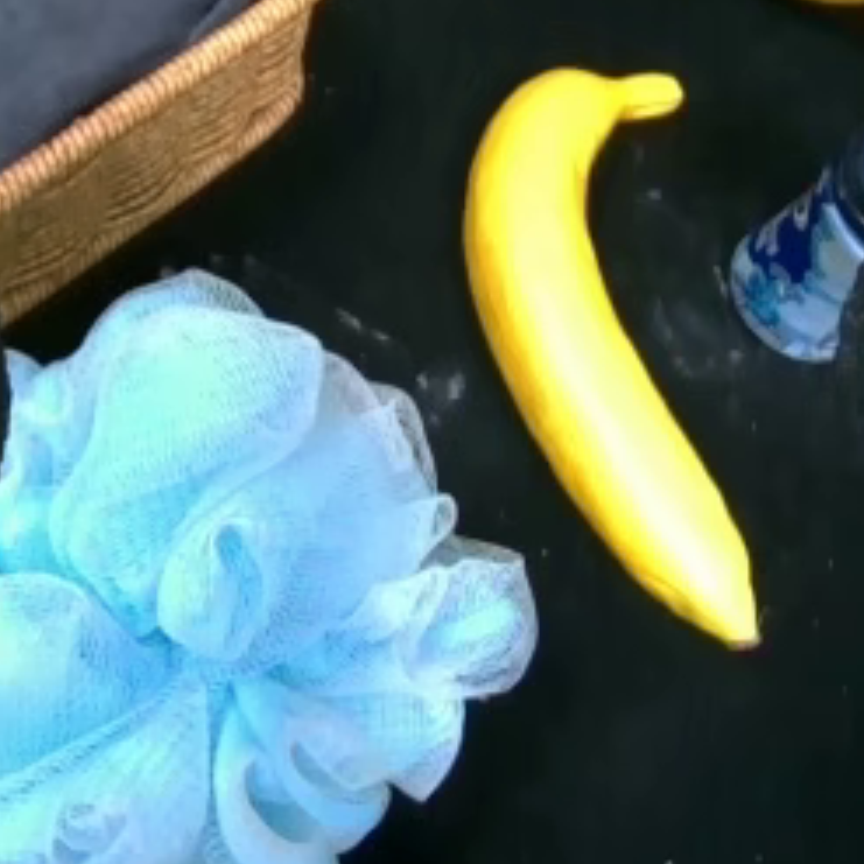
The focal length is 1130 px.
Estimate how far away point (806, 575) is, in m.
0.33
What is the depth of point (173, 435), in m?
0.21
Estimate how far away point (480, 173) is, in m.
0.34
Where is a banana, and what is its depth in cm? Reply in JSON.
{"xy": [627, 470], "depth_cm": 30.8}
